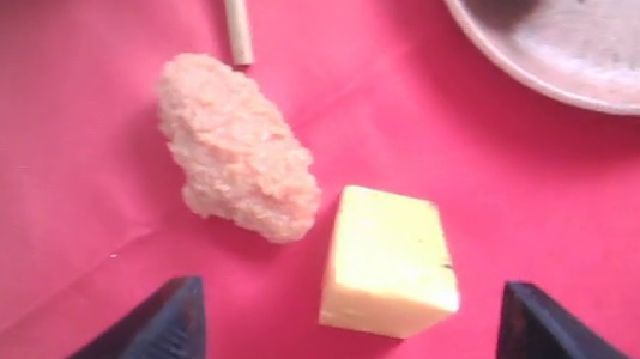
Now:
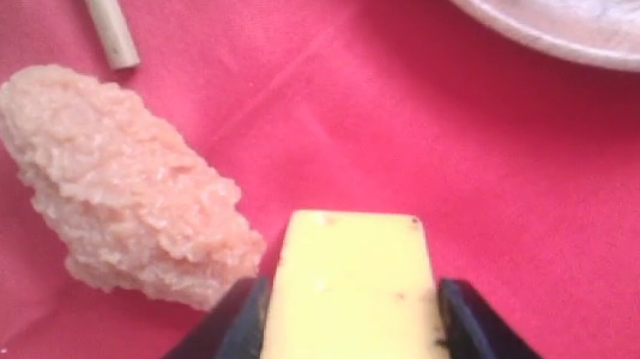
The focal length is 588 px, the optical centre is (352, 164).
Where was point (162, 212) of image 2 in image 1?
[262, 161]
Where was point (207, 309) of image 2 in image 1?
[275, 238]
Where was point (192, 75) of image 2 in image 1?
[287, 76]
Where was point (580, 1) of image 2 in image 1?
[564, 62]
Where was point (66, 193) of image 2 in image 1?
[201, 139]
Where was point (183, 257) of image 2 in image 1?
[271, 194]
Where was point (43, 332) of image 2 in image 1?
[147, 246]
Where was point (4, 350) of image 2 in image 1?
[113, 255]
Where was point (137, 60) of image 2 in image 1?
[253, 60]
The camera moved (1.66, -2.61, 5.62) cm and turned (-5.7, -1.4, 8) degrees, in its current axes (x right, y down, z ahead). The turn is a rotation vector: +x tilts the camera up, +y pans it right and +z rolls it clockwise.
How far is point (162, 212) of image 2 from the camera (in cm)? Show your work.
Match in image 1: (262, 161)
Lens distortion: small
Without the rotation = (262, 161) rotated by (5.7, 1.4, -8) degrees = (273, 114)
Disparity in x = 273 - 162 = 111 px
Pixels from centre = 273 - 352 = -79 px
Depth = (focal length * move right - pixels from centre * move ahead) / disparity = (588 * 1.66 - (-79) * 5.62) / 111 = (976.08 - (-443.98)) / 111 = 1420.06 / 111 = 12.8 cm
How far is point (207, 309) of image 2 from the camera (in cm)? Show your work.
Match in image 1: (275, 238)
Lens distortion: small
Without the rotation = (275, 238) rotated by (5.7, 1.4, -8) degrees = (297, 188)
Disparity in y = 188 - 309 = -121 px
Pixels from centre = 188 - 164 = 24 px
Depth = (focal length * move down - pixels from centre * move ahead) / disparity = (588 * (-2.61) - 24 * 5.62) / (-121) = (-1534.68 - 134.88) / (-121) = -1669.56 / (-121) = 13.8 cm
